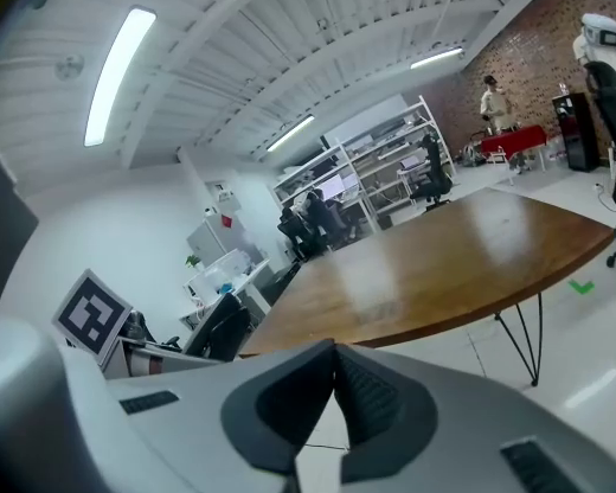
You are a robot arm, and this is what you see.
What is the distance between the camera and point (350, 157) (m)? Round it. The depth is 3.3 m.
What's the camera depth reading for point (271, 180) (m)? Round it. Estimated at 4.4 m.
Check whether point (251, 213) lies at a greater depth than point (387, 217). Yes
